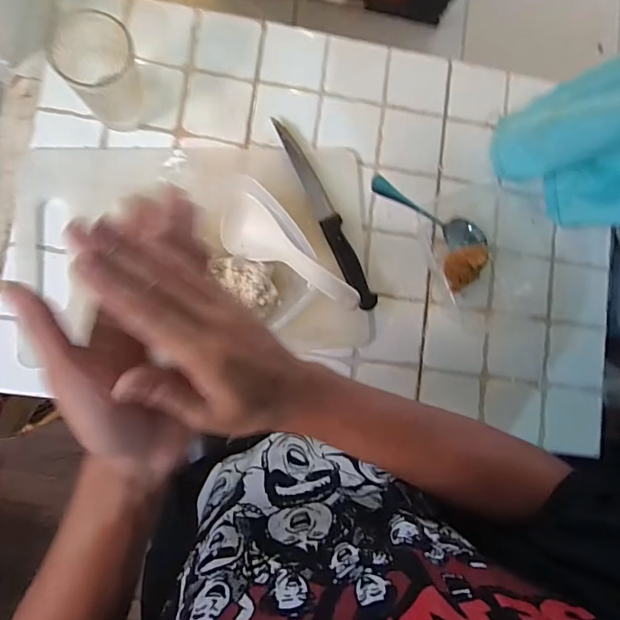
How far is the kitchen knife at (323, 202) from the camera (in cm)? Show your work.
Edge pixels: (280, 121), (371, 310)
Physical span across the line of sight ≈ 25.6 cm
Span in the image = √((371 − 280)² + (310 − 121)²) = 210 px
Focal length ≈ 460 px
Distance = focal length × physical span / span in the image = 460 × 25.6 / 210 = 56.1 cm
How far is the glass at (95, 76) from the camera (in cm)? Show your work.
Edge pixels: (56, 20), (142, 114)
Physical span across the line of sight ≈ 13.8 cm
Span in the image = √((142 − 56)² + (114 − 20)²) = 127 px
Distance = focal length × physical span / span in the image = 460 × 13.8 / 127 = 50.0 cm
